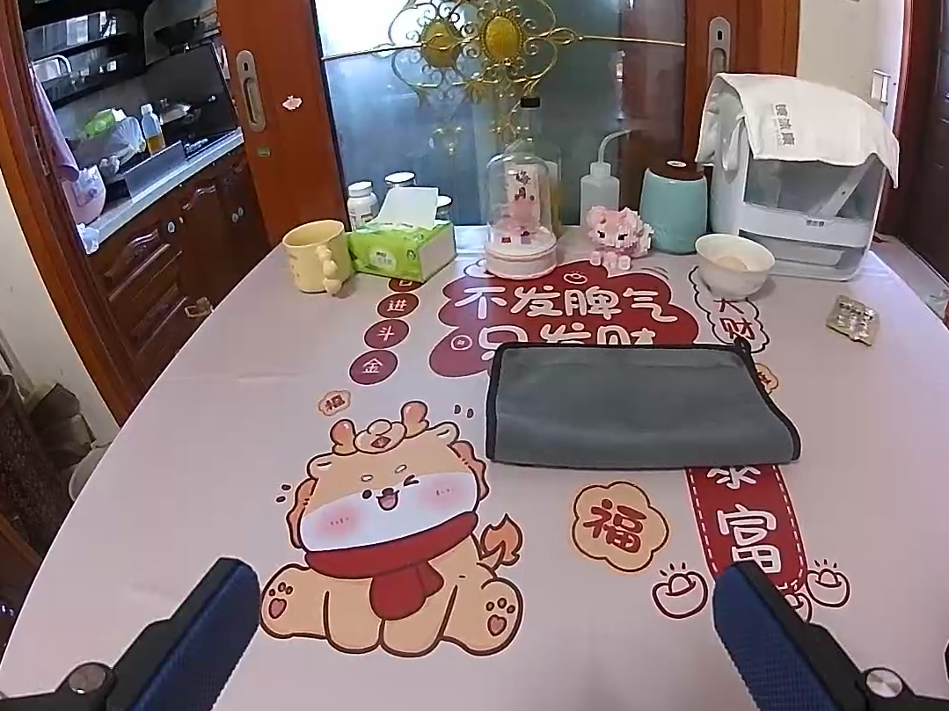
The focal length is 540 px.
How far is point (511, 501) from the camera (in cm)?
46.2
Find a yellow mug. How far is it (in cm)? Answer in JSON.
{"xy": [319, 261], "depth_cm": 71.3}
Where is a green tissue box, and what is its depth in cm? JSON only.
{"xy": [383, 250], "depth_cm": 75.1}
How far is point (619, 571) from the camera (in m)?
0.401
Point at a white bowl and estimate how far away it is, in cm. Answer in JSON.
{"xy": [735, 265], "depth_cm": 67.1}
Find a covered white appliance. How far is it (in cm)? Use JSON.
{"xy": [799, 154], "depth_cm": 57.2}
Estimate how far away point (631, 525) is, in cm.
43.2
